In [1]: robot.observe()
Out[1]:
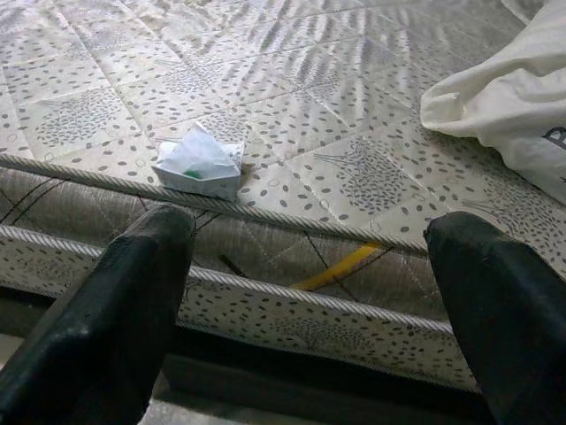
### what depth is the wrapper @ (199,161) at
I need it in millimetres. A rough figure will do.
313mm.

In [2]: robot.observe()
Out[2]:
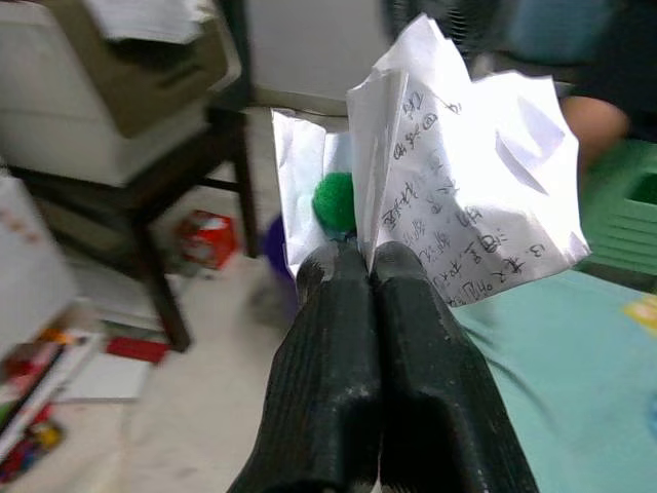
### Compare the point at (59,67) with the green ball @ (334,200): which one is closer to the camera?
The green ball @ (334,200).

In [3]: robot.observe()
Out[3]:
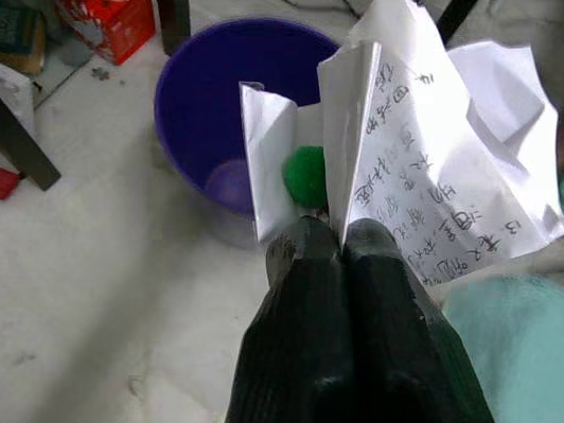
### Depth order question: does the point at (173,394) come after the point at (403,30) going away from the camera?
Yes.

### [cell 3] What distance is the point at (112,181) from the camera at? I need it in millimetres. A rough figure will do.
786mm.

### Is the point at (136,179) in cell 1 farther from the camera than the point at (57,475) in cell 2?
No.

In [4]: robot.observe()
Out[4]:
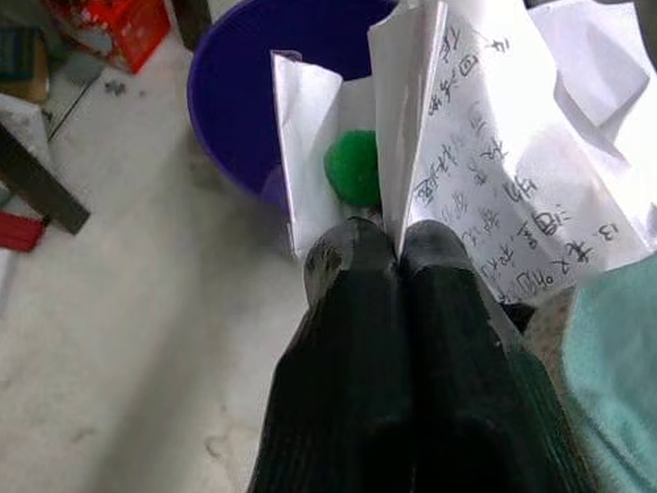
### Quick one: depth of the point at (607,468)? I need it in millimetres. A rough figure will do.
324mm.

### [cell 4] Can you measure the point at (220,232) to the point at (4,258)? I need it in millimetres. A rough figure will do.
289mm.

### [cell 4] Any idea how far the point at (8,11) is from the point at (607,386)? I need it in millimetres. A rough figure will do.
1029mm.

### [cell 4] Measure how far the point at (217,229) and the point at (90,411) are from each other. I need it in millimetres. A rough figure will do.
295mm.

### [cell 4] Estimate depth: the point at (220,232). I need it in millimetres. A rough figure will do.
815mm.

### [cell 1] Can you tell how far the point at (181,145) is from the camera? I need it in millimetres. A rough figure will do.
323mm.

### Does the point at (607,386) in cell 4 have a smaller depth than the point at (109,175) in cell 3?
Yes.

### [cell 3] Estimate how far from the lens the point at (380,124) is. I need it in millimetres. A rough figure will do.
108mm.

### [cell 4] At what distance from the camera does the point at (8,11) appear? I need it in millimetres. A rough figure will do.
905mm.

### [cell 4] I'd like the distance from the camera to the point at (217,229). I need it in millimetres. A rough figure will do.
817mm.

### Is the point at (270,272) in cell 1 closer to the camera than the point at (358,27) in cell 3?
No.

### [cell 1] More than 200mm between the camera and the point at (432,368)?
Yes.

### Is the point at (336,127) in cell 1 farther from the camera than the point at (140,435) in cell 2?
No.

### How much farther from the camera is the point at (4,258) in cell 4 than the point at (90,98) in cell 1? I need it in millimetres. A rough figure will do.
338mm.

